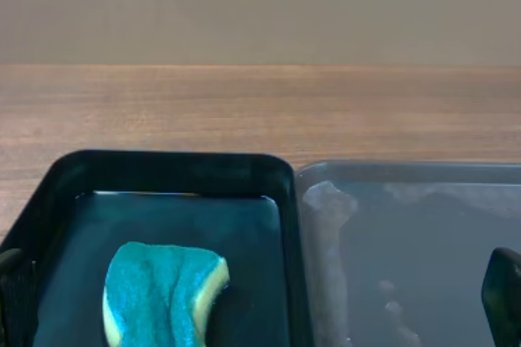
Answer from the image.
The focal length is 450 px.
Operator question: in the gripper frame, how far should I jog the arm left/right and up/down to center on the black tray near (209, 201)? Left by 0.041 meters, down by 0.152 meters
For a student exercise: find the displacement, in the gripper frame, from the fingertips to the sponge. Left by 0.054 meters, down by 0.128 meters, forward by 0.121 meters
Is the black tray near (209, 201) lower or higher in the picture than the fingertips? Higher
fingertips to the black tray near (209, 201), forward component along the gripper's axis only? 0.227 meters
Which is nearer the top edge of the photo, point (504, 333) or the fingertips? The fingertips
